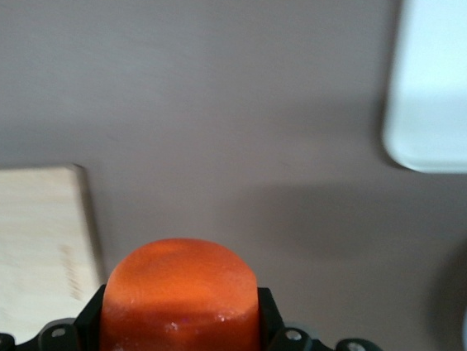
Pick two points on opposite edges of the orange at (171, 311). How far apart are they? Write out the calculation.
Actual size ≈ 6.4 cm
Opposite edges: (102, 311), (257, 311)
Size in pixels = 257 - 102 = 155 px
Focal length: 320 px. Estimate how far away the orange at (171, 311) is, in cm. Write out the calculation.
Distance = focal length · actual size / size in pixels = 320 · 6.4 / 155 = 13.2 cm
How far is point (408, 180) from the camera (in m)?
0.290
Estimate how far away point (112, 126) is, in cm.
30.6
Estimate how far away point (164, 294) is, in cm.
12.5
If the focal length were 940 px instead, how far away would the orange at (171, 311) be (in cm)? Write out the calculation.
Distance = focal length · actual size / size in pixels = 940 · 6.4 / 155 = 38.8 cm
